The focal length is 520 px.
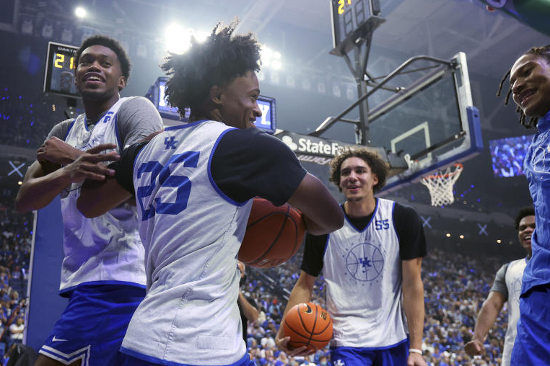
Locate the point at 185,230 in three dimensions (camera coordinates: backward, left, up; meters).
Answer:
(-1.65, 0.28, -0.15)

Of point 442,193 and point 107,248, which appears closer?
point 107,248

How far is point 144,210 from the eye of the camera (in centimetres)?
184

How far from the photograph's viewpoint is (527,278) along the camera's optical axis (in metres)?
2.11

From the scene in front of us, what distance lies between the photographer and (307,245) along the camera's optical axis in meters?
3.87

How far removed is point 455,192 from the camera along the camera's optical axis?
23104 mm

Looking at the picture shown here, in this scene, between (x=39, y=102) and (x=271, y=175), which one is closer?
(x=271, y=175)

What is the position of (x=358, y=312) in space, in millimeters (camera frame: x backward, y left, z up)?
(-3454, -559, -866)

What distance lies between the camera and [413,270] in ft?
11.4

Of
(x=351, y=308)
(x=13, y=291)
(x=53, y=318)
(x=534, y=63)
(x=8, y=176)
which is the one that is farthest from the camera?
(x=8, y=176)

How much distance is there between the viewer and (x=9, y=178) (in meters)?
17.2

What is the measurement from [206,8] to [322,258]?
15.8m

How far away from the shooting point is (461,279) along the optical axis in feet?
66.7

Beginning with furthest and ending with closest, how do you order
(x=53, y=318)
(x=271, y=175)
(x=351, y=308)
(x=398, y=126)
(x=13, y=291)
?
(x=13, y=291)
(x=398, y=126)
(x=53, y=318)
(x=351, y=308)
(x=271, y=175)

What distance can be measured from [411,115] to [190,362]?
831 centimetres

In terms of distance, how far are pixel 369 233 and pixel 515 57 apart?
18.7 metres

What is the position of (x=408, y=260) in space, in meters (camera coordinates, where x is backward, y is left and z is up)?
(-3.51, -0.91, -0.53)

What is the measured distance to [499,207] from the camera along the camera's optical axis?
23359mm

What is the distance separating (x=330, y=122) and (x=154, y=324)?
780cm

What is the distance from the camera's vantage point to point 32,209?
2.56m

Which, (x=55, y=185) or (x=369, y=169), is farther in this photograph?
(x=369, y=169)

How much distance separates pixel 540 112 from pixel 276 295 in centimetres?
1373

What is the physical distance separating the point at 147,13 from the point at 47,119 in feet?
16.1
